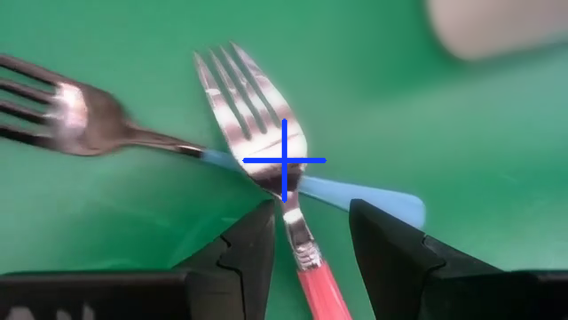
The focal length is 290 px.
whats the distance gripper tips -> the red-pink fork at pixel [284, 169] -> 21 millimetres.
